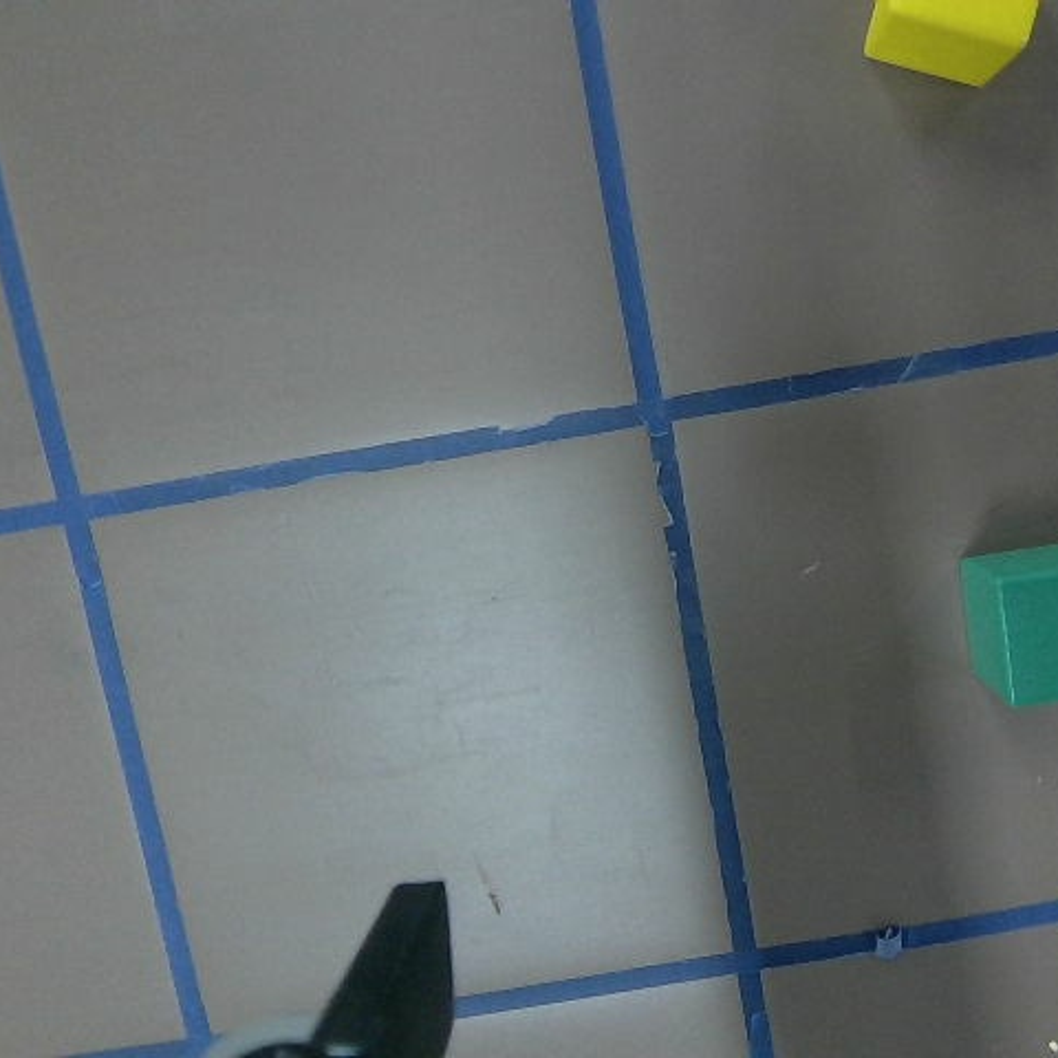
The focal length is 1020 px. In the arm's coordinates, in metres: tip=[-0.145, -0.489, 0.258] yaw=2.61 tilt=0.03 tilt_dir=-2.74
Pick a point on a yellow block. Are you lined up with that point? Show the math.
Yellow block: at (964, 42)
Where the gripper would land: (699, 615)
Error right in the image ~ 0.095 m
Error up in the image ~ 0.205 m
Image right, in the arm's axes = (cos(yaw), sin(yaw)) = (cos(2.61), sin(2.61)) = (-0.862, 0.507)
Image up, in the arm's axes = (-sin(yaw), cos(yaw)) = (-0.507, -0.862)
Move = error right * image right + error up * image up = 0.095 * (-0.862, 0.507) + 0.205 * (-0.507, -0.862) = (-0.186, -0.129) m
New position = tip + move = (-0.145, -0.489) + (-0.186, -0.129) = (-0.331, -0.618) m
Distance to move = sqrt((-0.186)**2 + (-0.129)**2) = 0.226 m
Lined up (within 0.02 m)? 0.226 >= 0.02, so no
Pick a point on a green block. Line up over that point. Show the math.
Green block: at (1052, 633)
Where the gripper would land: (699, 615)
Error right in the image ~ 0.126 m
Error up in the image ~ 0.000 m
Image right, in the arm's axes = (cos(yaw), sin(yaw)) = (cos(2.61), sin(2.61)) = (-0.862, 0.507)
Image up, in the arm's axes = (-sin(yaw), cos(yaw)) = (-0.507, -0.862)
Move = error right * image right + error up * image up = 0.126 * (-0.862, 0.507) + 0.000 * (-0.507, -0.862) = (-0.109, 0.064) m
New position = tip + move = (-0.145, -0.489) + (-0.109, 0.064) = (-0.254, -0.425) m
Distance to move = sqrt((-0.109)**2 + 0.064**2) = 0.126 m
Lined up before moving (within 0.02 m)? 0.126 >= 0.02, so no
